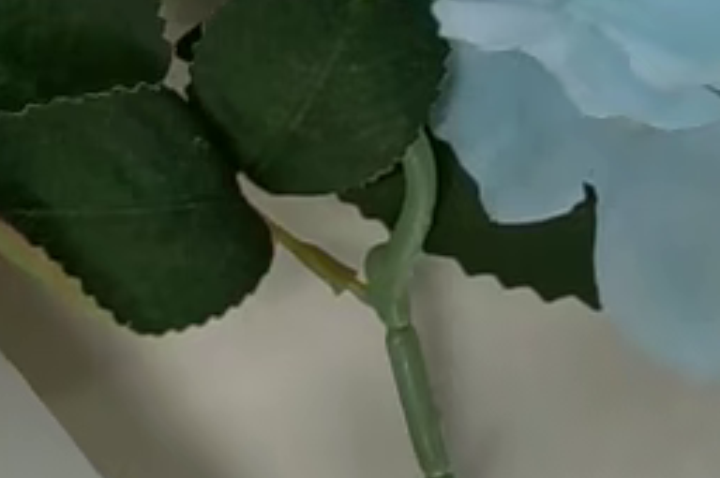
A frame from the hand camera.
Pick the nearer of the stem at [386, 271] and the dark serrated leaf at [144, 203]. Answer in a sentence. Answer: Of the stem at [386, 271] and the dark serrated leaf at [144, 203], the one in front from the camera's view is the dark serrated leaf.
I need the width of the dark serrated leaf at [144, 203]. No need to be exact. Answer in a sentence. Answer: The real width of the dark serrated leaf at [144, 203] is roughly 0.03 m.
